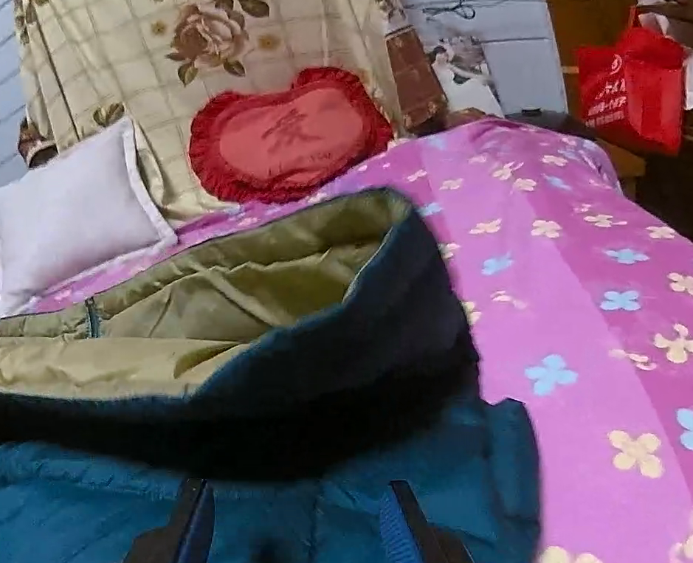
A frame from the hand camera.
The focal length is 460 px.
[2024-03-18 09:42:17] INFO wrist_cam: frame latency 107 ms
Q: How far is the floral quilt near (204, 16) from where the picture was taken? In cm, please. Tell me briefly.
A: That's 91.4 cm.
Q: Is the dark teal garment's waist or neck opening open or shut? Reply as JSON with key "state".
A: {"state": "open"}
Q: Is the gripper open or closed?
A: It's open.
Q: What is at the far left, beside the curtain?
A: It is a white pillow with a flat border.
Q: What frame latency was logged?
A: The logged frame latency was 107 ms.
